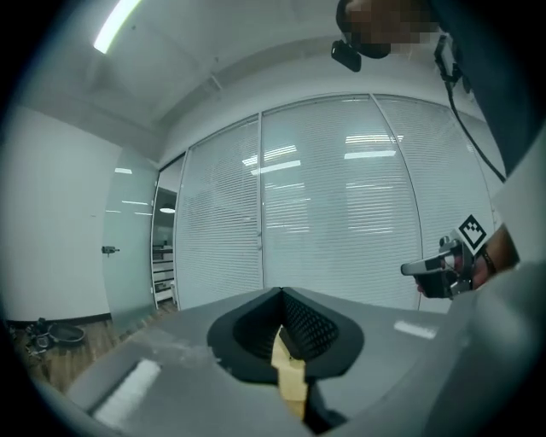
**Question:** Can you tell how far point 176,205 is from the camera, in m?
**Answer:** 1.292

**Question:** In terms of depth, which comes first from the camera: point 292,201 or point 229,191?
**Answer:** point 292,201

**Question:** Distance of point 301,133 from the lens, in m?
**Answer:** 0.861

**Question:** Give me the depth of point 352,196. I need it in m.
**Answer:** 0.711

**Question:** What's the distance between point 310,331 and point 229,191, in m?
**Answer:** 1.092

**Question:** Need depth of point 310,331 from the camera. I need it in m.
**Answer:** 0.062

